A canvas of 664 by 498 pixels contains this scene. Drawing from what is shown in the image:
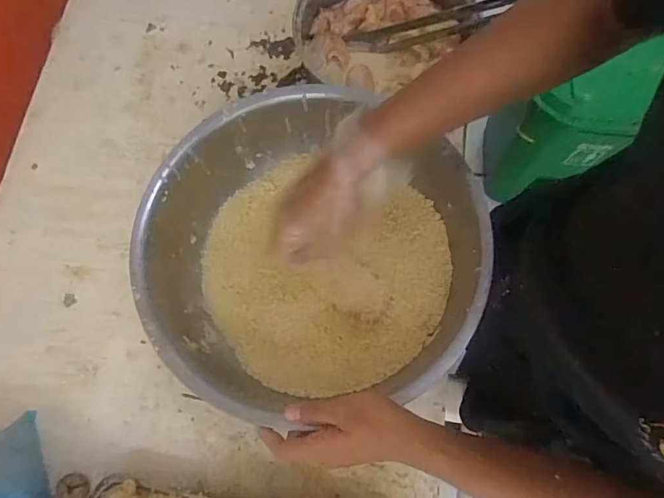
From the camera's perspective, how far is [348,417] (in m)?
0.448

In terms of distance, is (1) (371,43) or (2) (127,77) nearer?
(1) (371,43)

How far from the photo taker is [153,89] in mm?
760

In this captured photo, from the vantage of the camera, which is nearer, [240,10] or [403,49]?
[403,49]

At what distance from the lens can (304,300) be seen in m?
0.618

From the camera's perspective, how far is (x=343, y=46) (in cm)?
68.8

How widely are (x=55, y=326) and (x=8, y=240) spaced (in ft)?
0.496

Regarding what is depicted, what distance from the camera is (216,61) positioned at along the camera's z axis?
0.766 metres

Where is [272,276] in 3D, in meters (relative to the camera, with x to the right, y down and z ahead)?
(-0.076, 0.035, 0.628)

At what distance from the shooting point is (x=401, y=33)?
2.203ft

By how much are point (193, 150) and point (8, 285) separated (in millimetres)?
342

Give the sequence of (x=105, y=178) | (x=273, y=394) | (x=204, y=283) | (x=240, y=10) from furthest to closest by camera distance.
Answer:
(x=240, y=10) > (x=105, y=178) > (x=204, y=283) > (x=273, y=394)

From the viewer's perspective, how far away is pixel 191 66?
0.770 metres

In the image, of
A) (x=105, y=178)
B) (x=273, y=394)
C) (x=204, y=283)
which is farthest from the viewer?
(x=105, y=178)

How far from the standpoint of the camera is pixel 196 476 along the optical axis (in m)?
0.586

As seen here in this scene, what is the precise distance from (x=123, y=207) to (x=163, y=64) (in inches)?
9.71

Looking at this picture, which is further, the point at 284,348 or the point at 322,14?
the point at 322,14

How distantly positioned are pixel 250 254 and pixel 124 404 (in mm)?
247

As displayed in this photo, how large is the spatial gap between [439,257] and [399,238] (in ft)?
0.181

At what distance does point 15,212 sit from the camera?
0.701 m

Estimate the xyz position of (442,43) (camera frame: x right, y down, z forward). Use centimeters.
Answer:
(14.6, -27.3, 66.4)

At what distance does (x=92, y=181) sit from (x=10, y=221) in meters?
0.128

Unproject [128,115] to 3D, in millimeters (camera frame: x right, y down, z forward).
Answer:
(-312, -203, 744)
